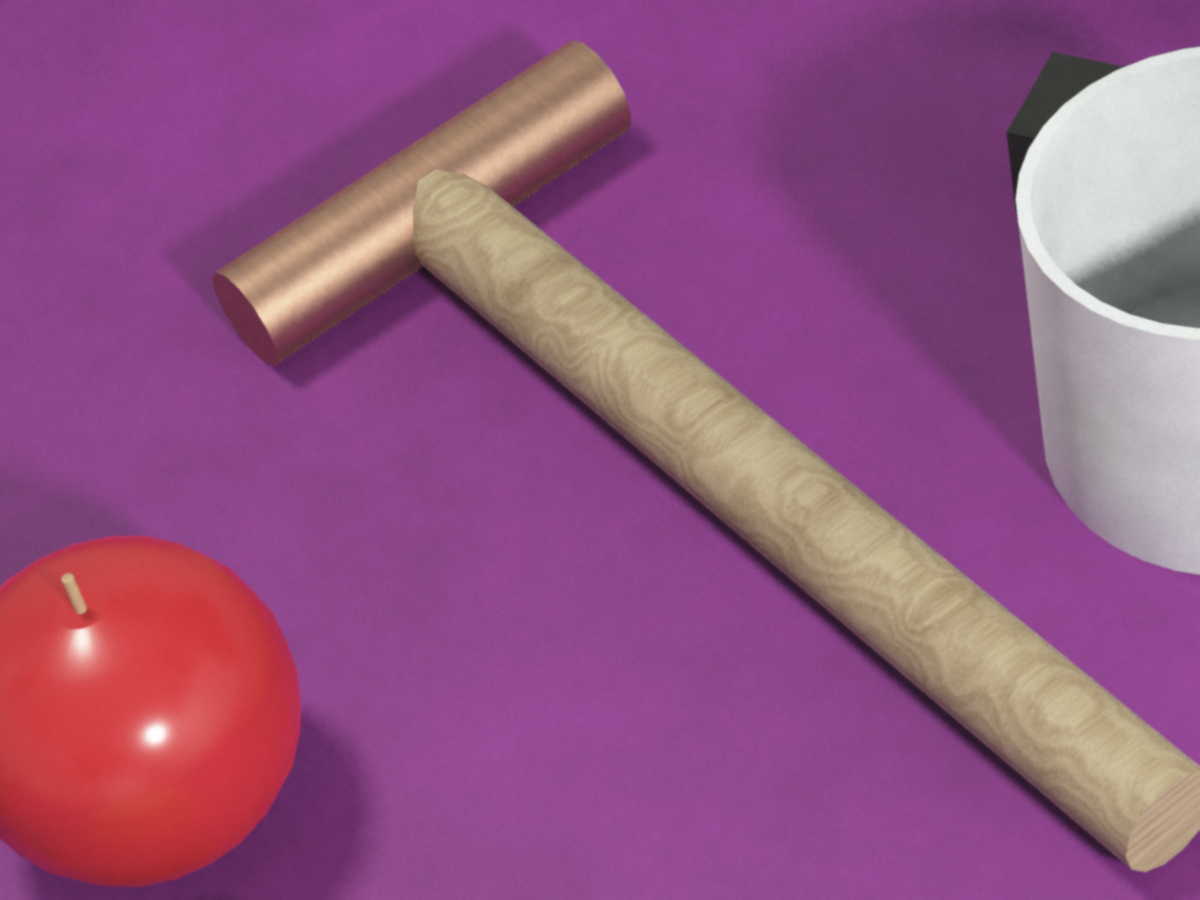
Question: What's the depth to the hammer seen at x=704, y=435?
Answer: 81.5 cm

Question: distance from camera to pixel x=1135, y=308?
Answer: 84.6 cm

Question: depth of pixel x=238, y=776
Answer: 75.3 cm

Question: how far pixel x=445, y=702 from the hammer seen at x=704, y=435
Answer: 8.3 cm

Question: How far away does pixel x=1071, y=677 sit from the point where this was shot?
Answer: 75.4 cm

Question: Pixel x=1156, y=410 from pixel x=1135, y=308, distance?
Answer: 8.9 cm

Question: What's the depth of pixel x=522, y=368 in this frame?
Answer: 87.2 cm

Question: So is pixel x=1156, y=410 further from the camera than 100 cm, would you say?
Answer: nope

